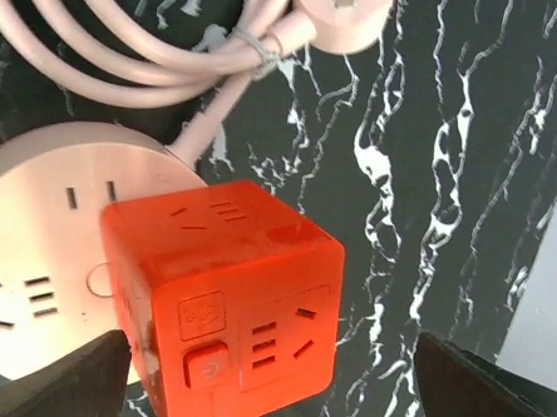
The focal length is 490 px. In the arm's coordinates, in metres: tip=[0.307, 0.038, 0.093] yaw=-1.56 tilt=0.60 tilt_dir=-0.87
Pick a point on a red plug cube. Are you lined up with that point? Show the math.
Red plug cube: at (226, 279)
Where the gripper would land if lowered straight down: (271, 343)
Error right in the picture ≈ -0.014 m
Error up in the picture ≈ 0.026 m
Picture right, in the arm's axes = (cos(yaw), sin(yaw)) = (cos(-1.56), sin(-1.56)) = (0.011, -1.000)
Picture up, in the arm's axes = (-sin(yaw), cos(yaw)) = (1.000, 0.011)
Move = error right × picture right + error up × picture up = -0.014 × (0.011, -1.000) + 0.026 × (1.000, 0.011) = (0.026, 0.014) m
Target = tip + move = (0.307, 0.038) + (0.026, 0.014) = (0.333, 0.052) m
Distance to move = √(0.026² + 0.014²) = 0.030 m
Lined up (within 0.02 m)? 0.030 ≥ 0.02, so no
